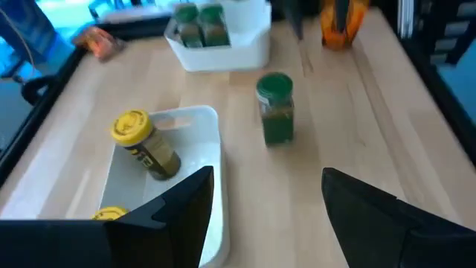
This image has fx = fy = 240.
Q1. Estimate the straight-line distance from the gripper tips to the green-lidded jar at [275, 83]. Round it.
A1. Approx. 8 in

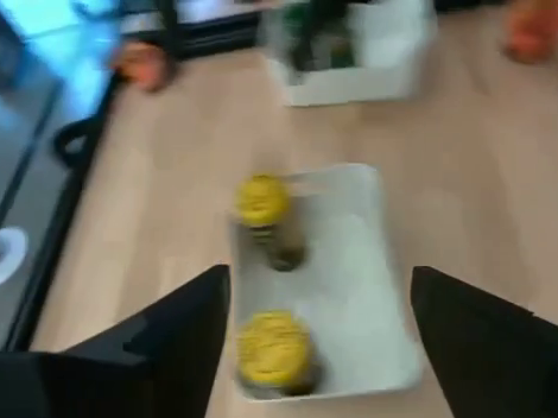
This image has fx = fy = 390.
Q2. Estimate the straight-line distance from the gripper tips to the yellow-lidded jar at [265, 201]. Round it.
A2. Approx. 8 in

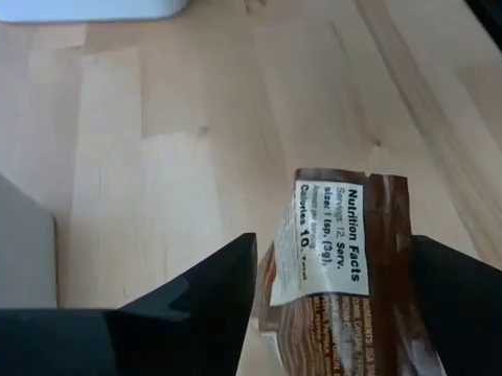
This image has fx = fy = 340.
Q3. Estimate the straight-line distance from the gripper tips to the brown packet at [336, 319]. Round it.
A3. Approx. 1 in

